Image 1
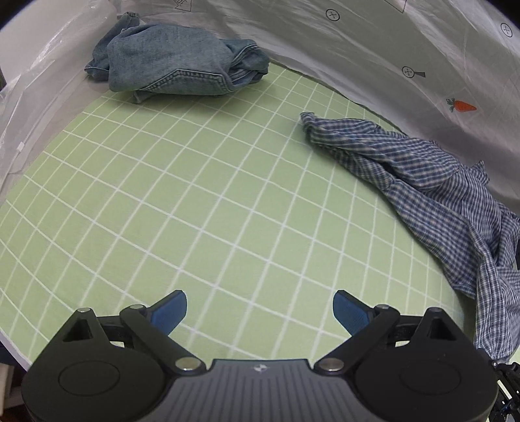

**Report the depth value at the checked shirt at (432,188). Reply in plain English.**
I'd say 33.6 cm.

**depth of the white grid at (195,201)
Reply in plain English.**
Close to 26.8 cm.

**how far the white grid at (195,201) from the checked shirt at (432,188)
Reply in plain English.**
My estimate is 37.5 cm.

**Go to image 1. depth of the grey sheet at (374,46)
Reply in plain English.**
Maybe 34.2 cm.

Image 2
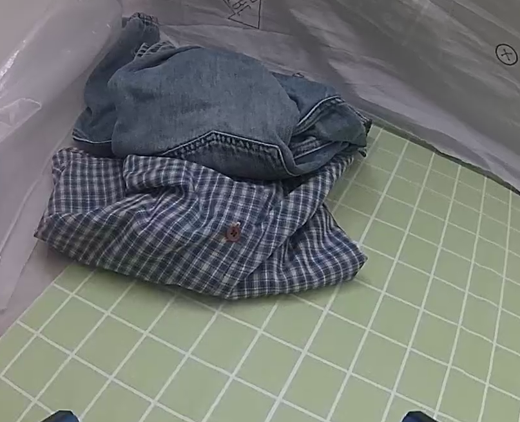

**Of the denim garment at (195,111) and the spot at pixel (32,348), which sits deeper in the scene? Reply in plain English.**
The denim garment at (195,111) is the more distant one.

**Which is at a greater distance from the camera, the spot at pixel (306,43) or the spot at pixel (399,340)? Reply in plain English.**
The spot at pixel (306,43) is farther.

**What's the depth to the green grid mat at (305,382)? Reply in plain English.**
It's about 32.0 cm away.

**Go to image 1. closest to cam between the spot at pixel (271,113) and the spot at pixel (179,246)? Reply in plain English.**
The spot at pixel (179,246) is in front.

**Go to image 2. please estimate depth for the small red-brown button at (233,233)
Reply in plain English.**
Somewhere near 36.3 cm.

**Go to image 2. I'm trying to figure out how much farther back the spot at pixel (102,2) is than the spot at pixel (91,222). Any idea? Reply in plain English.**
Close to 19.6 cm.

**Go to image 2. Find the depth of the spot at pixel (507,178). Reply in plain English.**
Looks like 53.4 cm.

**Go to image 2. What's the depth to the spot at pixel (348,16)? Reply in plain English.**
Close to 52.1 cm.

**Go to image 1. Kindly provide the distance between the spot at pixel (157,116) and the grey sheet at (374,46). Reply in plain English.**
Roughly 43.2 cm.

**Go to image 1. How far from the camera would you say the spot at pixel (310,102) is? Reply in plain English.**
The spot at pixel (310,102) sits about 40.6 cm away.

